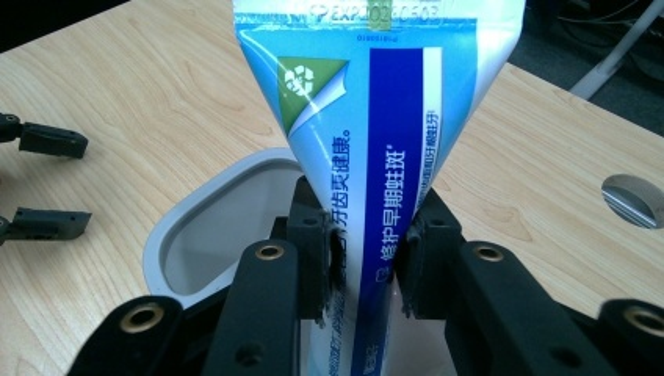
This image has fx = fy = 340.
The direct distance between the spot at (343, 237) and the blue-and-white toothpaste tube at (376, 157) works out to 2 centimeters.
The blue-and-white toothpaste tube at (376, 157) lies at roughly 8 centimeters from the camera.
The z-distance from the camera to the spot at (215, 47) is 36 centimeters.
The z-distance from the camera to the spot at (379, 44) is 7 centimeters.
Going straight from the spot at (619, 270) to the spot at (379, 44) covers 26 centimeters.
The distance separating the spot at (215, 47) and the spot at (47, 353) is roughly 30 centimeters.
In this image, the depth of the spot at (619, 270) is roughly 23 centimeters.
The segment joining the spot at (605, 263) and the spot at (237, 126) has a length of 30 centimeters.
